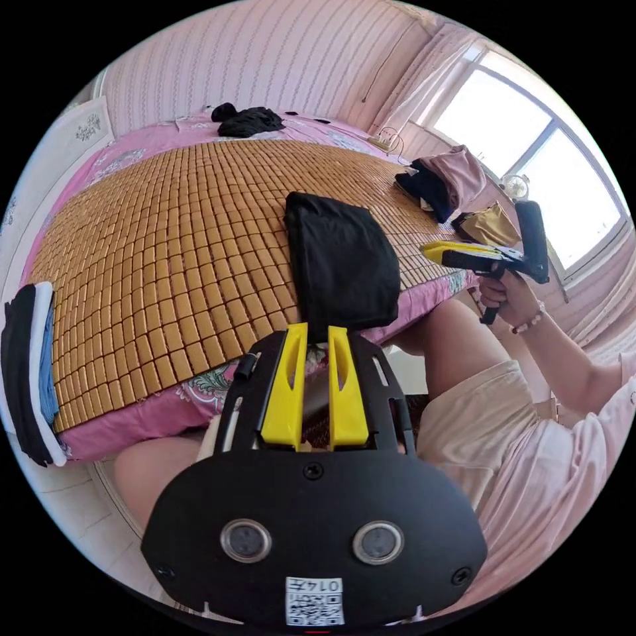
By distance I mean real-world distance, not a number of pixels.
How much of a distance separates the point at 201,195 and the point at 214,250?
0.180 meters

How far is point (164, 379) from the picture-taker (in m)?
0.166

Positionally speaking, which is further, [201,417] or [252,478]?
[201,417]

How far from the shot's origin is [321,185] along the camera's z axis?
0.422m

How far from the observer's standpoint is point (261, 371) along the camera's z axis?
84 millimetres

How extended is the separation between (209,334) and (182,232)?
19.4cm

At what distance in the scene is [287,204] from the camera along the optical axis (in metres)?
0.316

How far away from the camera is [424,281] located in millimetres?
381

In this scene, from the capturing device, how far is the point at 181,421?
17.6cm

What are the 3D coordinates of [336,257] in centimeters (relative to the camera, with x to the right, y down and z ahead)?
(2.7, -11.5, 30.2)

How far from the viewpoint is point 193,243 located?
23.9 centimetres

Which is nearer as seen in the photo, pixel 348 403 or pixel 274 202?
pixel 348 403

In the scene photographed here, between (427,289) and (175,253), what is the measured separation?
49.6 centimetres

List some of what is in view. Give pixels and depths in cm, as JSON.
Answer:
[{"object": "black short sleeve", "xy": [342, 262], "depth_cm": 30.1}, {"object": "bamboo mat", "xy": [166, 245], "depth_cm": 22.1}]

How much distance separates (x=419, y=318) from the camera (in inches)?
16.29

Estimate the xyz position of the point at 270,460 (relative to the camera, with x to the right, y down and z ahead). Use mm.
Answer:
(-15, 42, 48)

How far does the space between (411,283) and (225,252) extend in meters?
0.353

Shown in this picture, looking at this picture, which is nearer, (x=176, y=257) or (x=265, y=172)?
(x=176, y=257)
